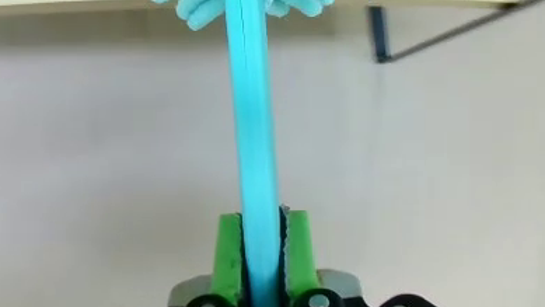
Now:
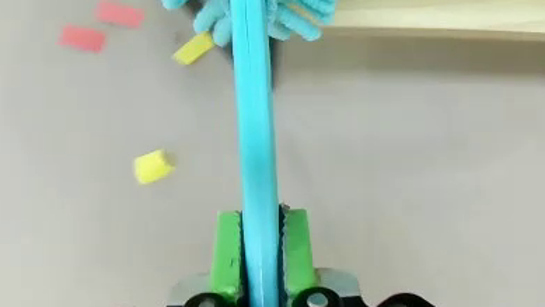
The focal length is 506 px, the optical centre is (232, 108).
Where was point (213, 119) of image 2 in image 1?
out of view
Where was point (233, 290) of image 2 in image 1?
on the gripper
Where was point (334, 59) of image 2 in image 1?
out of view
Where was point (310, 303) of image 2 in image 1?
on the gripper
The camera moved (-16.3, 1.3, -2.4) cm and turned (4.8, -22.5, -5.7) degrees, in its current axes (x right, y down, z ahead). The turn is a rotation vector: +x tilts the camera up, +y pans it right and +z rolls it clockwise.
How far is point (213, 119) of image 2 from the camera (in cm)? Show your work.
In image 1: out of view, so can't triangulate
Depth by eye: about 42.4 cm
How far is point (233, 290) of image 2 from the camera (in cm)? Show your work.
In image 1: it moves with the camera, so can't triangulate
Depth by eye: about 11.7 cm
